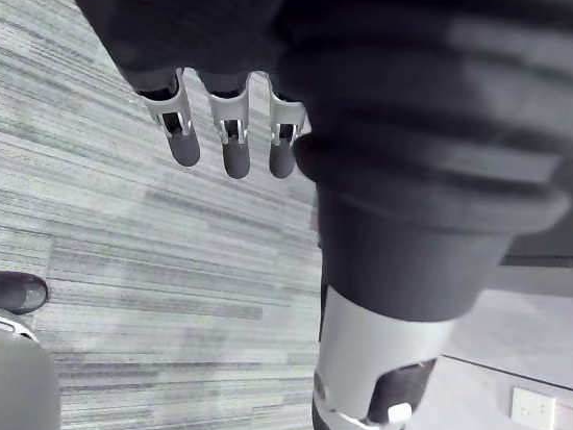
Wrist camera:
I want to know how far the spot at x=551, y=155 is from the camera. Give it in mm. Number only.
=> 52
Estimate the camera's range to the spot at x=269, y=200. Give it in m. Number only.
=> 0.834
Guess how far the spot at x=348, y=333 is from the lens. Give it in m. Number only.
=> 0.072
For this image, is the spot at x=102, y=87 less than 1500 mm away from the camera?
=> yep
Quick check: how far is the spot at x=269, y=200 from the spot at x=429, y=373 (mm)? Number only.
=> 766
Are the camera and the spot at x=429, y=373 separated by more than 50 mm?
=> yep
